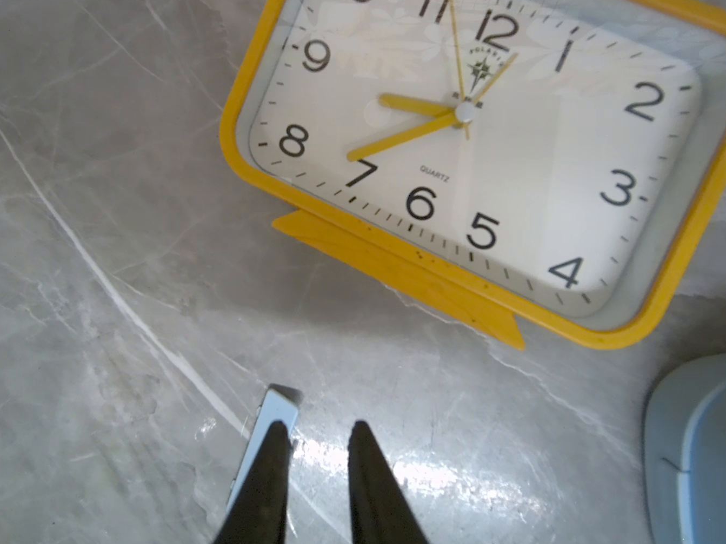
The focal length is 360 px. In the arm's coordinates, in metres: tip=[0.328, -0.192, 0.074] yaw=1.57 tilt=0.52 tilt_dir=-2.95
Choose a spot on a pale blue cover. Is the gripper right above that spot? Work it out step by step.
Pale blue cover: pixel (277, 404)
Where the gripper would land: (331, 370)
Offset right in the image ≈ -0.025 m
Offset up in the image ≈ -0.015 m
Image right, in the arm's axes = (cos(yaw), sin(yaw)) = (cos(1.57), sin(1.57)) = (0.001, 1.000)
Image up, in the arm's axes = (-sin(yaw), cos(yaw)) = (-1.000, 0.001)
Move = offset right × image right + offset up × image up = -0.025 × (0.001, 1.000) + (-0.015) × (-1.000, 0.001) = (0.015, -0.025) m
Target = tip + move = (0.328, -0.192) + (0.015, -0.025) = (0.343, -0.217) m
Length of the move = √(0.015² + (-0.025)²) = 0.029 m
Lined up (within 0.02 m)? 0.029 ≥ 0.02, so no
